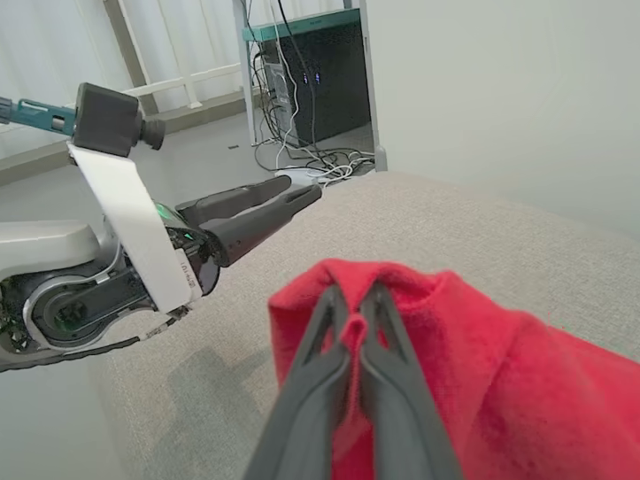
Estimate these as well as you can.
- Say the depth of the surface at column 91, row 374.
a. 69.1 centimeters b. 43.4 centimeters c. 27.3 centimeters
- b. 43.4 centimeters
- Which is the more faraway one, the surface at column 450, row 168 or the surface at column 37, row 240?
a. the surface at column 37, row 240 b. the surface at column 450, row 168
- b. the surface at column 450, row 168
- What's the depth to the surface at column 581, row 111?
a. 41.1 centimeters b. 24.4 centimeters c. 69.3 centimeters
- c. 69.3 centimeters
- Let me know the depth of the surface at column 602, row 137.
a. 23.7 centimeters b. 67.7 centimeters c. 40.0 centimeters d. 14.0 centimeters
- b. 67.7 centimeters
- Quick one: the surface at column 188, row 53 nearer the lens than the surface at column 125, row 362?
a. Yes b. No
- b. No
